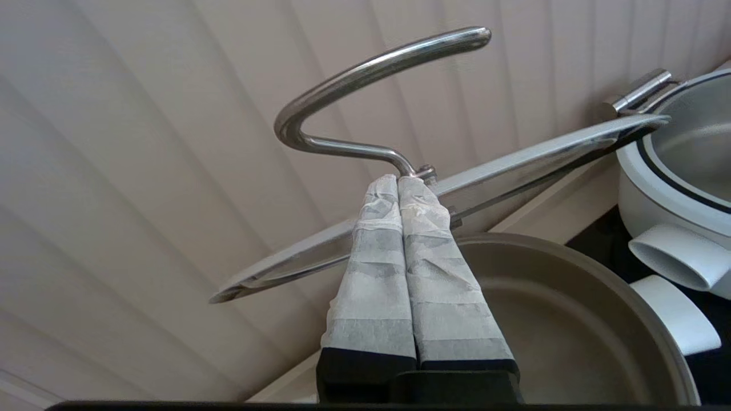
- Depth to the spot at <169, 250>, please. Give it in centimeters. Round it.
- 39 centimeters.
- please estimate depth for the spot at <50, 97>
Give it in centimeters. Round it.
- 29 centimeters.
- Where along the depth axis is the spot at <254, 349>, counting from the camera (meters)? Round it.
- 0.50 meters.
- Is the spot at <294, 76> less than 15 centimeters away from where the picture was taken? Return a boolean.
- False
